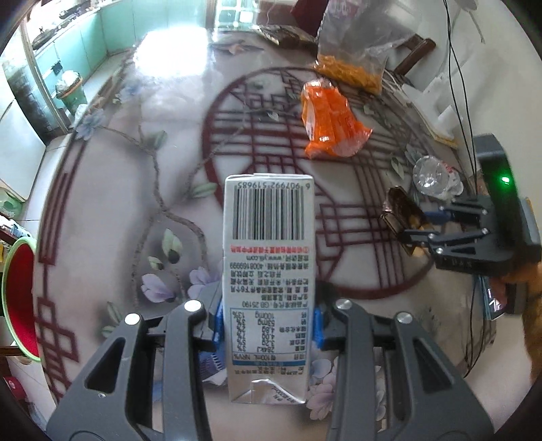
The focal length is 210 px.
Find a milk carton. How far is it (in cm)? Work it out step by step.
Pixel: (269, 271)
Endpoints: (221, 288), (315, 289)
Size in pixels = √((315 − 221)² + (289 − 288)²) = 94 px
Real size ≈ 3.7 cm
Distance = focal length × real size / size in pixels = 210 × 3.7 / 94 = 8.3 cm
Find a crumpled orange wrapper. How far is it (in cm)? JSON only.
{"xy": [330, 120], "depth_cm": 24.1}
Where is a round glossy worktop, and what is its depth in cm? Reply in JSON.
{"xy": [112, 190], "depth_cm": 18.5}
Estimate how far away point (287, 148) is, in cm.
25.1
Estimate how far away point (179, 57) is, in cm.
30.2
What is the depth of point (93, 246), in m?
0.158
